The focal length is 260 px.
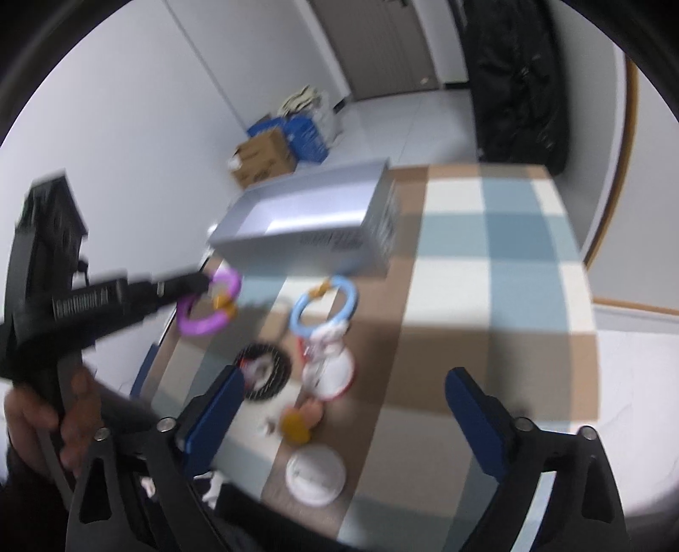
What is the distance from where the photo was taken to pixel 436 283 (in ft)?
0.637

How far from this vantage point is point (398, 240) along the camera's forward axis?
0.236 metres

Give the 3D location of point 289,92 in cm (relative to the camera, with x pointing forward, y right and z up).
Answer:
(135.6, -38.8, 137.8)

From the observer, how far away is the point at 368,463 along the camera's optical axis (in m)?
0.136

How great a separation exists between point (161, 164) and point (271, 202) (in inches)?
36.06

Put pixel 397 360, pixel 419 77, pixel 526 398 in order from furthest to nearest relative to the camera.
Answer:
1. pixel 419 77
2. pixel 397 360
3. pixel 526 398

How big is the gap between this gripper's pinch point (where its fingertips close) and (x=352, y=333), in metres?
0.067

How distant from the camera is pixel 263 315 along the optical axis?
24.0cm

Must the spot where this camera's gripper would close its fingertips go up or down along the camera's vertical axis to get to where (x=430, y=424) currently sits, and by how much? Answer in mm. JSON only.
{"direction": "down", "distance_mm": 41}

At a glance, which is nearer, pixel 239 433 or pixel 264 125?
pixel 239 433

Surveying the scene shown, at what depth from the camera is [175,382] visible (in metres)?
0.231

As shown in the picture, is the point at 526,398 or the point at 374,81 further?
the point at 374,81

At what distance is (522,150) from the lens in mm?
313

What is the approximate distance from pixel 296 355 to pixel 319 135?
1.417m

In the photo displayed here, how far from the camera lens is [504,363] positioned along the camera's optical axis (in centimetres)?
14.0

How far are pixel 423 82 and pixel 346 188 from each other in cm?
232.1

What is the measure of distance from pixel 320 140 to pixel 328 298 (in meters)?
1.363

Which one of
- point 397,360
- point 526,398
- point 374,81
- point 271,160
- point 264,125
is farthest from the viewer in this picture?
point 374,81

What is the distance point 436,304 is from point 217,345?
20.8 cm

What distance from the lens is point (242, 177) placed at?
1.051 m

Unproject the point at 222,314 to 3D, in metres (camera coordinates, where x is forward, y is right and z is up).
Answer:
(0.151, -0.078, -0.012)

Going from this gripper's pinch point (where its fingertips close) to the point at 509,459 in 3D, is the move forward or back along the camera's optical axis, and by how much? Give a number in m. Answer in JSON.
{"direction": "back", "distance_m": 0.077}

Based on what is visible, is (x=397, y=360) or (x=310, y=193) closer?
(x=397, y=360)

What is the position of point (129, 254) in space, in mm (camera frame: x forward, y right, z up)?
(728, -821, 152)

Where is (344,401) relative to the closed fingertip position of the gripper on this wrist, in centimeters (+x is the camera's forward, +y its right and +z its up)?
(3.7, -0.2, -3.5)

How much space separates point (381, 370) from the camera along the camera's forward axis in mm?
171

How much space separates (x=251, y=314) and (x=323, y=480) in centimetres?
16.9
